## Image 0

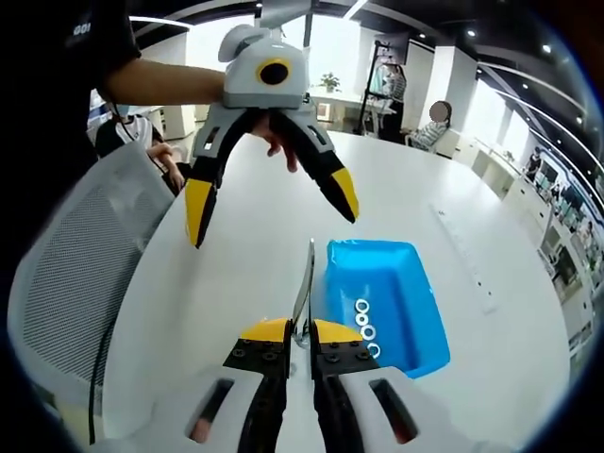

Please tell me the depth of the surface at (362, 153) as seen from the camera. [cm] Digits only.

58.8

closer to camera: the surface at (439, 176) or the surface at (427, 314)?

surface at (427, 314)

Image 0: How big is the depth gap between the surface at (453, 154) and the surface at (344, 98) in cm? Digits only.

79.0

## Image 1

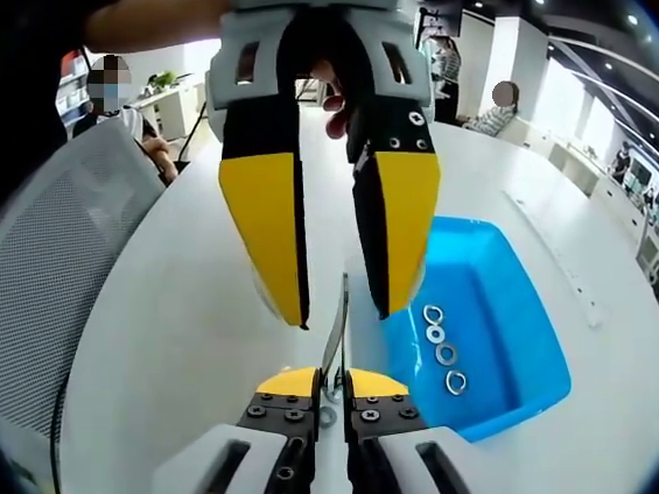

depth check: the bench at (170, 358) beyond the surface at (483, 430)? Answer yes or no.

yes

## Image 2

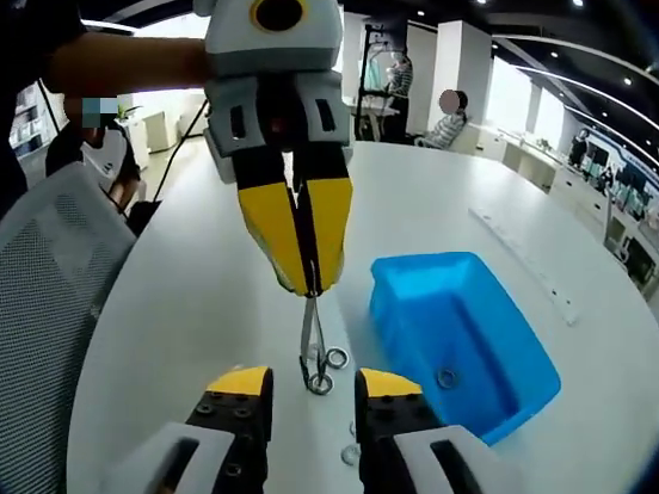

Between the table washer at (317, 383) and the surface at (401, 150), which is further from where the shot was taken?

surface at (401, 150)

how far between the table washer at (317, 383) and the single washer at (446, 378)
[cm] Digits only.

10.7

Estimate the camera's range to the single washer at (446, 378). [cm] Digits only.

17.3

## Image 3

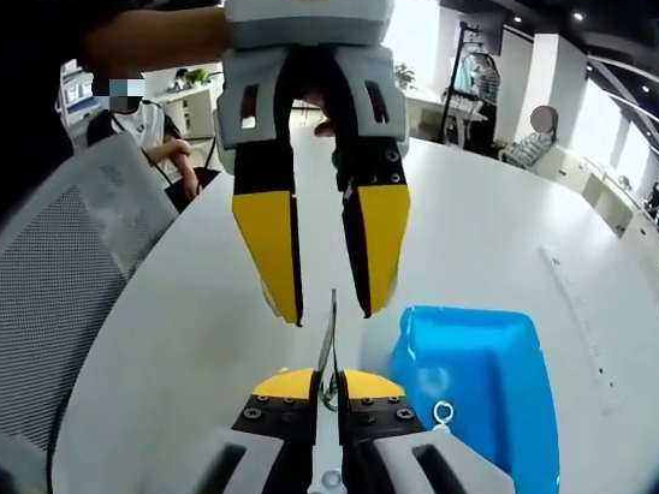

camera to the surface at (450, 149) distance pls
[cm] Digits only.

63.8

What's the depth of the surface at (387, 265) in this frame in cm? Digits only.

9.2

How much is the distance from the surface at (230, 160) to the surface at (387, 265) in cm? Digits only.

7.2

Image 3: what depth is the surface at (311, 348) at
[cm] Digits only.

19.4

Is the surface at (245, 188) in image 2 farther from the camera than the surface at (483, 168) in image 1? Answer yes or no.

no

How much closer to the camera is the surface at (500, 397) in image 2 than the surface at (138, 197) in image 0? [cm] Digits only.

11.6

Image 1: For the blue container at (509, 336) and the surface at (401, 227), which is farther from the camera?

blue container at (509, 336)

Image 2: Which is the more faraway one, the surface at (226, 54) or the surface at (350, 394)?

surface at (350, 394)

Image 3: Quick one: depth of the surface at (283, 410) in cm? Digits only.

7.0

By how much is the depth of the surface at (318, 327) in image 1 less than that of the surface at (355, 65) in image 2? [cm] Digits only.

280.4

